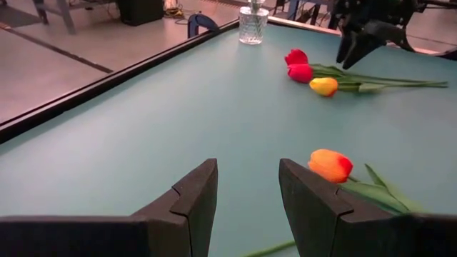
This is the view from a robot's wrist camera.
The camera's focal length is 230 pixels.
the leaf at (373,192) or the orange tulip at (329,163) closer to fingers

It would be the orange tulip.

